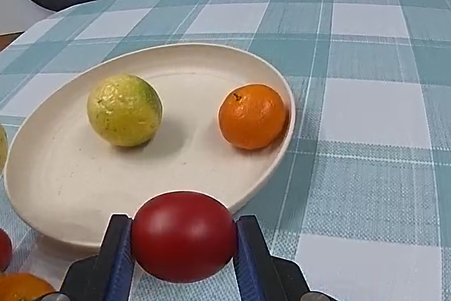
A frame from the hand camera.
Before I do anything, I need to know how wide the orange at pixel (254, 113) is.
1.6 inches
Not the length, the width: how wide is the round red tomato at pixel (183, 232)?
1.2 inches
So how far away from us is the cream plate in this picture?
10.2 inches
Could you figure out which of the orange at pixel (254, 113) and the round red tomato at pixel (183, 232) is farther away?
the orange
